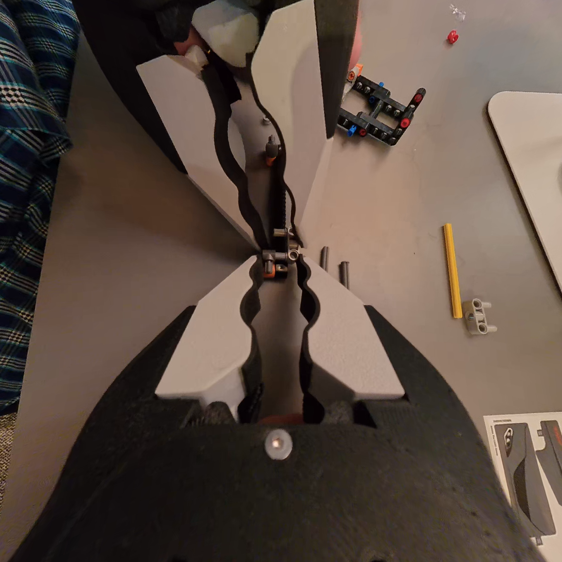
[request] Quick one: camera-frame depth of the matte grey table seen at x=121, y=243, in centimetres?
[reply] It's about 15.1 cm away.
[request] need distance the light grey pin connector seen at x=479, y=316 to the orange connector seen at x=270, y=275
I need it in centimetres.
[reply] That's roughly 14.3 cm.
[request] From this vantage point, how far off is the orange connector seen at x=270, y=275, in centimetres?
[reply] Around 14.9 cm.
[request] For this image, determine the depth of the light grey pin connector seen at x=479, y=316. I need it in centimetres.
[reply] Maybe 15.9 cm.
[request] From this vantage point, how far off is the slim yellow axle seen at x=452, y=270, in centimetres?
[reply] Estimated at 16.9 cm.
